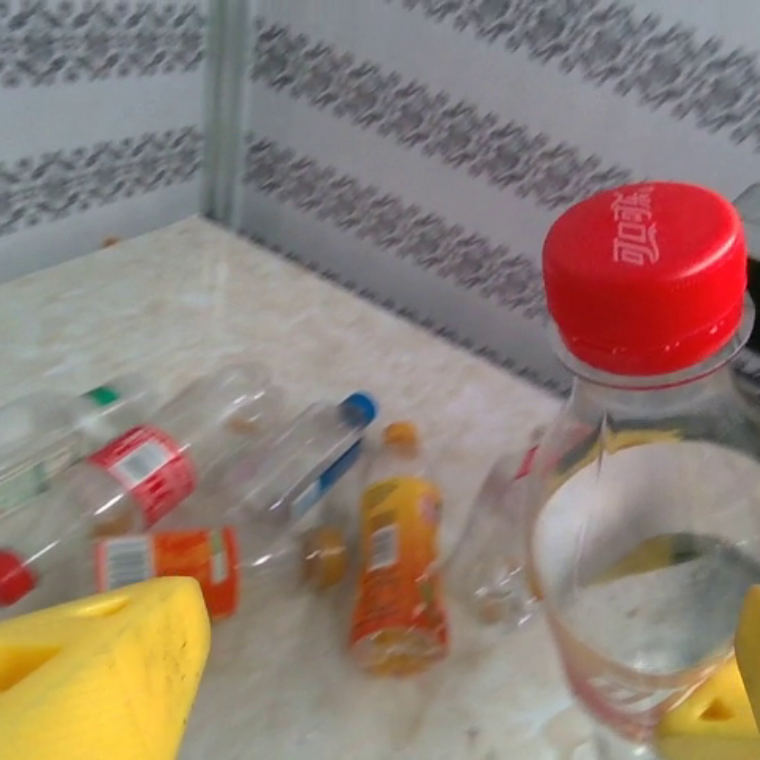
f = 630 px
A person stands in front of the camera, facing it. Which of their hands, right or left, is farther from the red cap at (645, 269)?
right
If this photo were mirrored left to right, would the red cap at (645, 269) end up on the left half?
yes
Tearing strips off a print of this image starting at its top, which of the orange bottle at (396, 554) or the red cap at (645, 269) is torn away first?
the red cap
